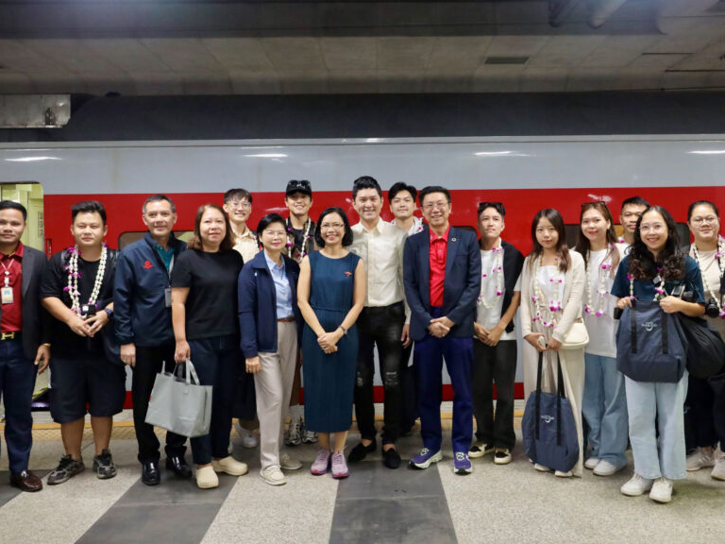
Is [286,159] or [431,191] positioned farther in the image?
[286,159]

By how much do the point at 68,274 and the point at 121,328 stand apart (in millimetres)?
547

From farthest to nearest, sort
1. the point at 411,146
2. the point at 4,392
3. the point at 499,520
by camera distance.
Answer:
the point at 411,146, the point at 4,392, the point at 499,520

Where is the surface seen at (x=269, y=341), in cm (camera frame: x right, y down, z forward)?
(-62, 46, 398)

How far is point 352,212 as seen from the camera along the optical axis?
5407mm

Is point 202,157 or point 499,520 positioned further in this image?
point 202,157

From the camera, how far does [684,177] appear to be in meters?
5.36

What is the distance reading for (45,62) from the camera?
23.1 feet

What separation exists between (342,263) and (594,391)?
6.67ft

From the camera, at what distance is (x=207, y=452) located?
4.04m

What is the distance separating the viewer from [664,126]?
17.9ft

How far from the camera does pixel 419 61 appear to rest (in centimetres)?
692

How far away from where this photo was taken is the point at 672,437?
3521 millimetres

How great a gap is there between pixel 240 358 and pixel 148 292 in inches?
29.5

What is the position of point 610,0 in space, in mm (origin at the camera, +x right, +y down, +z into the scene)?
(2280, -2496, 5319)

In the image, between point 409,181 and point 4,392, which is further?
point 409,181

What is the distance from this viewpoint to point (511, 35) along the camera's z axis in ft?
20.0

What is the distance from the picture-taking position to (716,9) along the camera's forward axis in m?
5.77

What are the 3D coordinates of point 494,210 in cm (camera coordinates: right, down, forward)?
(94, -44, 417)

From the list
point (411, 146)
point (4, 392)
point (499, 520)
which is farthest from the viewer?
point (411, 146)

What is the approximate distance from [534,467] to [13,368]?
141 inches

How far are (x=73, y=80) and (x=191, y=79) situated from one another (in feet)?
5.08

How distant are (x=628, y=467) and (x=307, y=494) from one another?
2263 mm
